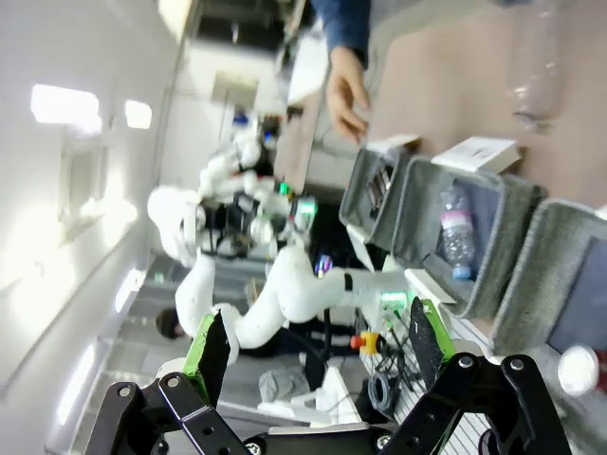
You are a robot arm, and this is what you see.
Of the spot at pixel (463,272) and the spot at pixel (120,311), the one in front from the camera's view is the spot at pixel (463,272).
The spot at pixel (84,370) sits 2.57 meters from the camera.
The camera sees the spot at pixel (396,46) at a depth of 0.96 meters.
